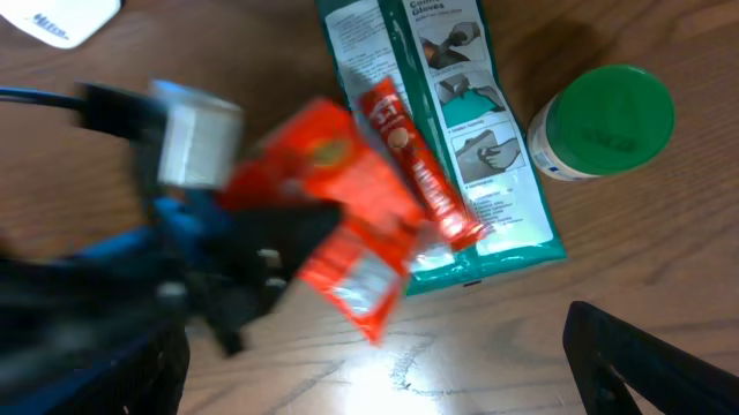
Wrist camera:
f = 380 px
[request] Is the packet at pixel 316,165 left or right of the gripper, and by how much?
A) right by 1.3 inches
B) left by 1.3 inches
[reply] B
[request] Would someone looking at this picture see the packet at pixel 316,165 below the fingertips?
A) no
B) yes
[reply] A
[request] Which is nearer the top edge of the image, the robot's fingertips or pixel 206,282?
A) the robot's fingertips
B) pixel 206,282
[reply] B
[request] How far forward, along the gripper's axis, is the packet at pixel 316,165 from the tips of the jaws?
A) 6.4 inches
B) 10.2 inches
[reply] A
